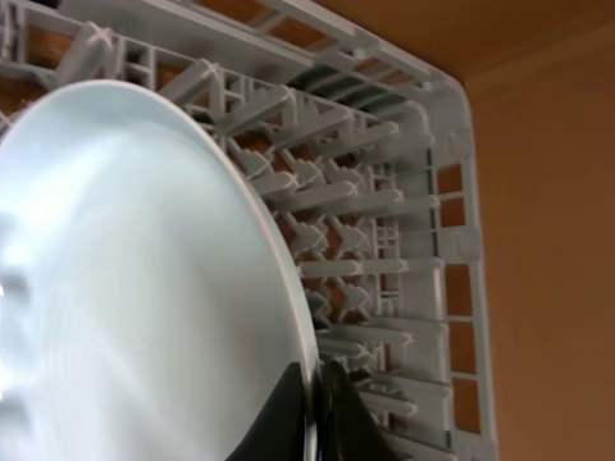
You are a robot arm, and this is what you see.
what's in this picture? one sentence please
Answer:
a white plate is held by a black gripper over a grey plastic dish rack that sits on a brown surface.
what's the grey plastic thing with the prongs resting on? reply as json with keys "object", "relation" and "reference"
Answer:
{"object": "grey plastic rack", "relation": "on", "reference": "brown surface"}
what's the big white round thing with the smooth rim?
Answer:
a white plate
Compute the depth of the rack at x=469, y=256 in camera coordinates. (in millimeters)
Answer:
360 millimetres
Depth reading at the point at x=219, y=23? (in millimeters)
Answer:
258 millimetres
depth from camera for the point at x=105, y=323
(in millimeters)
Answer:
174 millimetres
